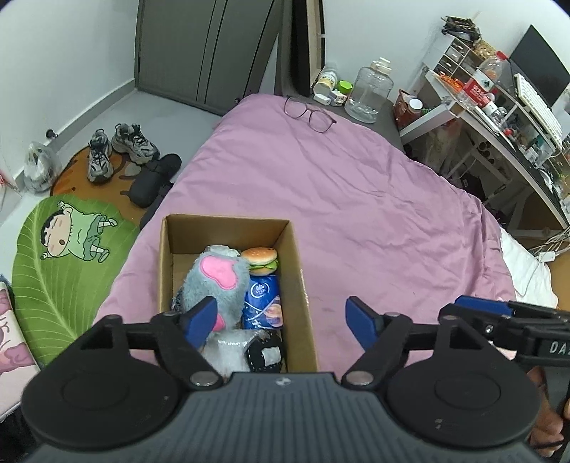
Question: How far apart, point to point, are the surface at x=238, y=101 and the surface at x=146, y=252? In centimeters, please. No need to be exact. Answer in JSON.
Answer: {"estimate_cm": 112}

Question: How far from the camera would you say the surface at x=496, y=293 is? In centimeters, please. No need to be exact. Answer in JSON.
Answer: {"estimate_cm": 51}

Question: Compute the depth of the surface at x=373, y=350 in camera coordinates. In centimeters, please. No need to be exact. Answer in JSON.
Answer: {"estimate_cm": 7}

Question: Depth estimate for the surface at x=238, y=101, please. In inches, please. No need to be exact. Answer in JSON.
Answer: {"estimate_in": 47}

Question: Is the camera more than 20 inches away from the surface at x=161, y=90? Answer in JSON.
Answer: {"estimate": true}

